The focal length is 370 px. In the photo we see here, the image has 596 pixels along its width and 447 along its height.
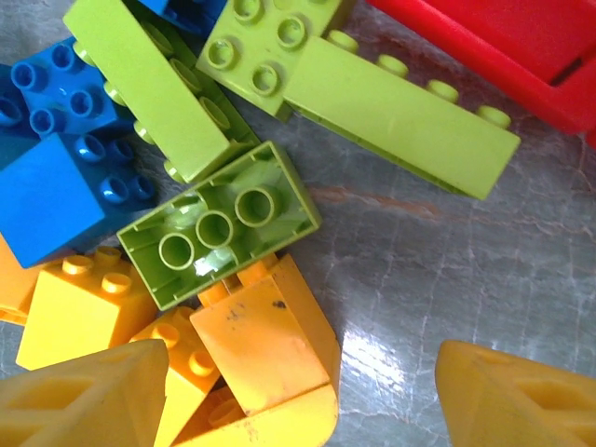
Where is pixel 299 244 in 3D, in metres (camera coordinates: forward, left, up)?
(0.141, 0.001, -0.009)

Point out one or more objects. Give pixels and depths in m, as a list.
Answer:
- orange brick (266, 339): 0.114 m
- green brick (223, 229): 0.128 m
- table (447, 261): 0.133 m

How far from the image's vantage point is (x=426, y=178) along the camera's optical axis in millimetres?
121

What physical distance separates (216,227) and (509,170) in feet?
0.342

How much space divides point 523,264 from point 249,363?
0.102 meters

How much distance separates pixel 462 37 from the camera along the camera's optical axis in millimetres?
93

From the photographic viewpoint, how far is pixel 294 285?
0.127 metres

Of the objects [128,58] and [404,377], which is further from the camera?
[404,377]

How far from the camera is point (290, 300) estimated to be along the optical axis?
0.116 metres

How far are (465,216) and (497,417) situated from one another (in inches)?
3.05

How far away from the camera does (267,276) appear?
4.40 inches

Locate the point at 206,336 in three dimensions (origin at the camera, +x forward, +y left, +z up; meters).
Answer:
(0.117, 0.031, -0.038)

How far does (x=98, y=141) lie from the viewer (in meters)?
0.124

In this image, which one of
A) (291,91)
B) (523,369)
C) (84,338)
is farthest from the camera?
(84,338)

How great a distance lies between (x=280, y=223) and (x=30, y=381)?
3.00 inches

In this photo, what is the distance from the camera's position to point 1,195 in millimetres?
121

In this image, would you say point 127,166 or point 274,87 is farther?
point 127,166

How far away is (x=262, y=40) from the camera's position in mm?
113
